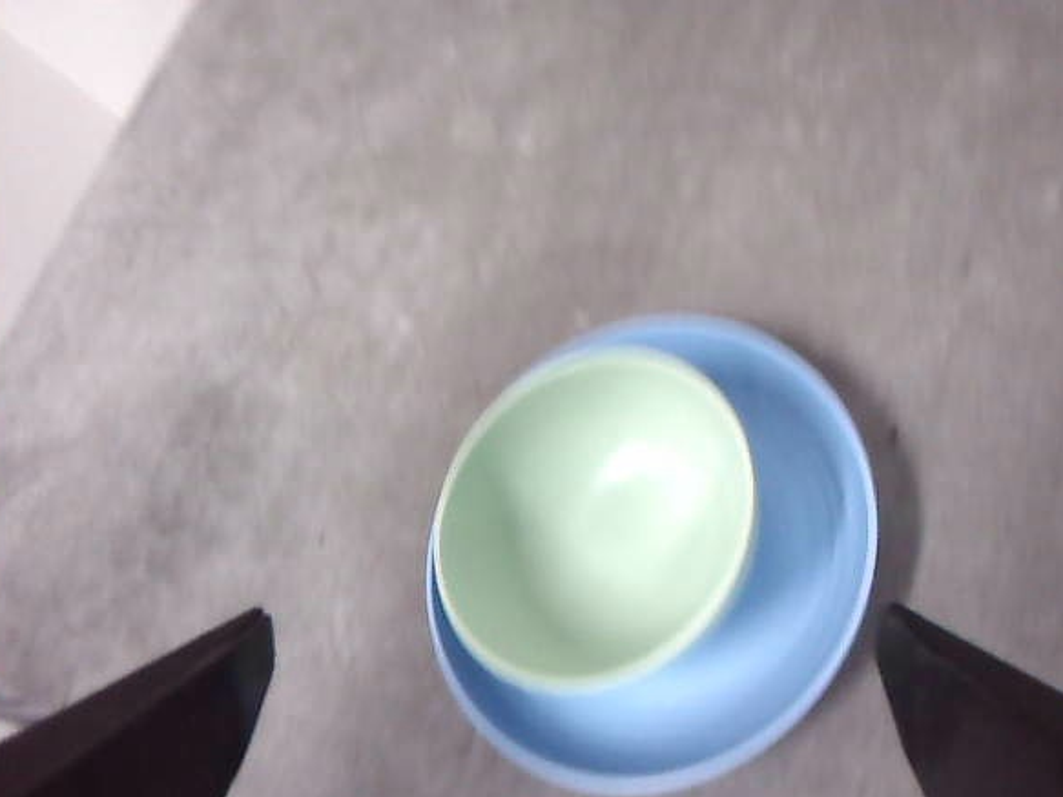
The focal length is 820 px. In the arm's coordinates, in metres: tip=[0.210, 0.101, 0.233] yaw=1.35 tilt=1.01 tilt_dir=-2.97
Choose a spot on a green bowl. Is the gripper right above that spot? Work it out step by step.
Green bowl: at (593, 520)
Going straight down, the gripper lands at: (892, 794)
Error right in the picture ~ -0.106 m
Error up in the picture ~ 0.117 m
Picture right, in the arm's axes = (cos(yaw), sin(yaw)) = (cos(1.35), sin(1.35)) = (0.219, 0.976)
Picture up, in the arm's axes = (-sin(yaw), cos(yaw)) = (-0.976, 0.219)
Move = error right * picture right + error up * picture up = -0.106 * (0.219, 0.976) + 0.117 * (-0.976, 0.219) = (-0.137, -0.078) m
Target = tip + move = (0.210, 0.101) + (-0.137, -0.078) = (0.073, 0.023) m
Length of the move = sqrt((-0.137)**2 + (-0.078)**2) = 0.158 m
Lined up (within 0.02 m)? 0.158 >= 0.02, so no
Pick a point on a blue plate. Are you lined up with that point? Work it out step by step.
Blue plate: at (675, 728)
Going straight down, the gripper lands at: (892, 794)
Error right in the picture ~ -0.074 m
Error up in the picture ~ 0.025 m
Picture right, in the arm's axes = (cos(yaw), sin(yaw)) = (cos(1.35), sin(1.35)) = (0.219, 0.976)
Picture up, in the arm's axes = (-sin(yaw), cos(yaw)) = (-0.976, 0.219)
Move = error right * picture right + error up * picture up = -0.074 * (0.219, 0.976) + 0.025 * (-0.976, 0.219) = (-0.041, -0.067) m
Target = tip + move = (0.210, 0.101) + (-0.041, -0.067) = (0.169, 0.034) m
Length of the move = sqrt((-0.041)**2 + (-0.067)**2) = 0.079 m
Lined up (within 0.02 m)? 0.079 >= 0.02, so no
